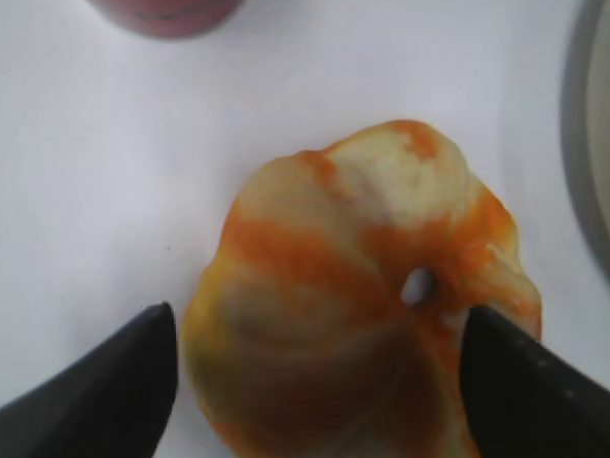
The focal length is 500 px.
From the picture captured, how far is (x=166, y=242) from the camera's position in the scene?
0.153 meters

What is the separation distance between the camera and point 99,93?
14.6 cm

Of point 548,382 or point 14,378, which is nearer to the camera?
point 548,382

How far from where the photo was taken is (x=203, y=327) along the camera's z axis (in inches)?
5.16

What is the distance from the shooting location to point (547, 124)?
0.524 feet

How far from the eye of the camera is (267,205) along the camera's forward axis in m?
0.131

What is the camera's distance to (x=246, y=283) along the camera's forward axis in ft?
0.418

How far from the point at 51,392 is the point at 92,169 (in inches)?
3.22

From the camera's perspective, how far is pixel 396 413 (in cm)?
12.6

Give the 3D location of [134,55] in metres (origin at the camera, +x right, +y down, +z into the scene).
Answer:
(-0.049, -0.050, 0.146)

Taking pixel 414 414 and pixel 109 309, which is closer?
pixel 414 414

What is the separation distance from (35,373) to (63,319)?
0.059ft

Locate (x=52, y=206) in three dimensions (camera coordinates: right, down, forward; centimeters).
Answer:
(-7.3, -0.7, 14.8)

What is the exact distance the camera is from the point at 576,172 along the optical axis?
0.163 meters

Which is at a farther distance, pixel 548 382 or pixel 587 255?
pixel 587 255

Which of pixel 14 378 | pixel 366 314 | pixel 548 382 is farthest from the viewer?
pixel 14 378

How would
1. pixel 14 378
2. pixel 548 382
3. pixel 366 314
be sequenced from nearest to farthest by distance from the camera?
pixel 548 382 → pixel 366 314 → pixel 14 378

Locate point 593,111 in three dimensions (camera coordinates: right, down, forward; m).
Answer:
(0.088, -0.036, 0.153)

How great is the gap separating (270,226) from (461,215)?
0.054 metres

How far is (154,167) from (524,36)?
0.120 metres

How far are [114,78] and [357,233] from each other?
0.083 metres

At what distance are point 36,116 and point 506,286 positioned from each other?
141 mm

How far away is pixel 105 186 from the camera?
149 millimetres
